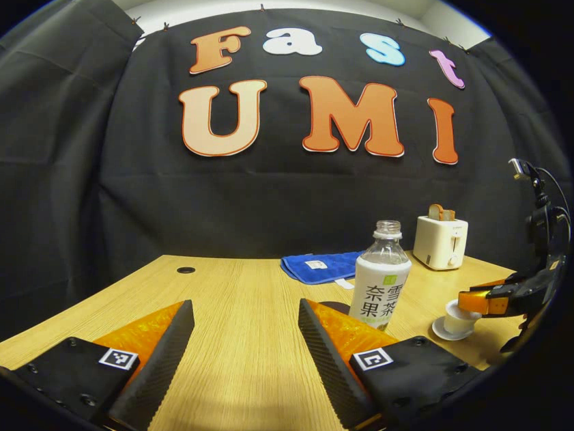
Taking depth into account, pixel <302, 145> and pixel <381, 299> are 60.4 cm apart.
Pixel <301, 293> lies at roughly 49.4 cm from the camera.
The estimated distance from pixel <94, 216> to pixel <244, 91> is 77.0 cm.
